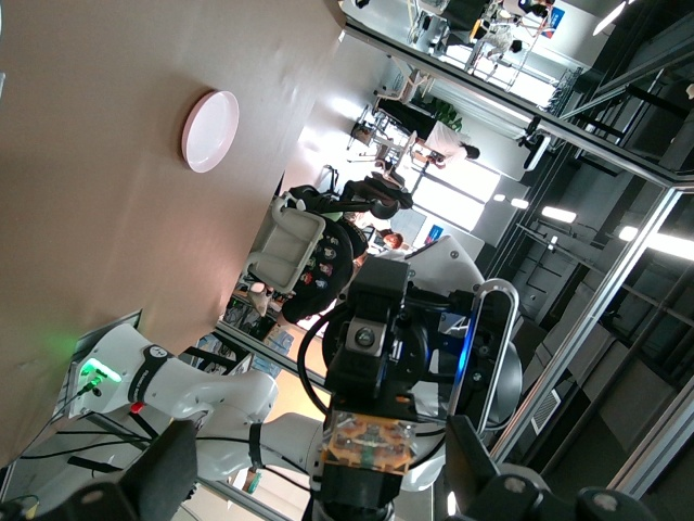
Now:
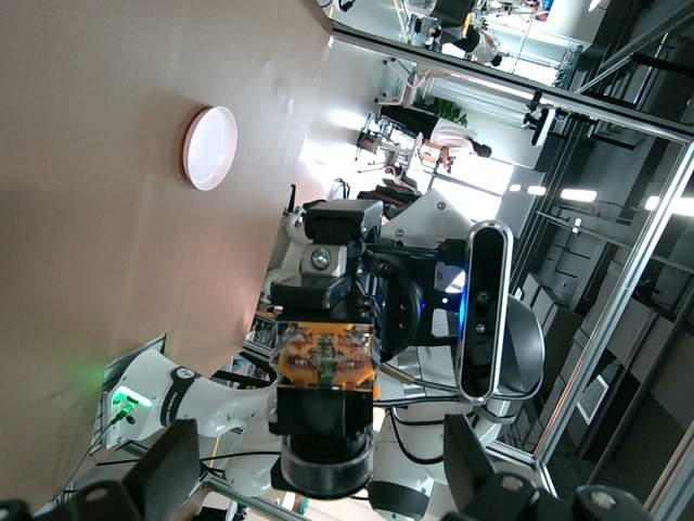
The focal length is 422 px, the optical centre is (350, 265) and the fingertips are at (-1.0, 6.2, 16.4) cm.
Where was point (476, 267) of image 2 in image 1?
[482, 325]
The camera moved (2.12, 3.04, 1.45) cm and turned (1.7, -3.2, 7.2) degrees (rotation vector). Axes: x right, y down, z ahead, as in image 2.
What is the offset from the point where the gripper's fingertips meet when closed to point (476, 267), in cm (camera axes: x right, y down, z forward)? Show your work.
In image 1: (482, 325)
Lens distortion: small
With the camera's turn undone = (482, 325) rotated by (-1.7, 3.2, -7.2) degrees = (516, 320)
Disparity in y = 320 - 267 = 53 px
Pixels from centre = 320 - 265 = 55 px
Depth = (focal length * move down - pixels from centre * move ahead) / disparity = (422 * 3.04 - 55 * 1.45) / 53 = (1282.88 - 79.75) / 53 = 1203.13 / 53 = 22.7 cm
Right of the camera = (x - centre x) * depth / focal length = (476 - 350) * 22.7 / 422 = 6.8 cm
Down from the camera = (y - centre y) * depth / focal length = (267 - 265) * 22.7 / 422 = 0.1 cm
From the fingertips = (right, down, depth) - fingertips = (6.8, 0.1, 22.7) - (-1.0, 6.2, 16.4) = (7.8, -6.1, 6.3) cm
Would closing now pinch that exact spot? no
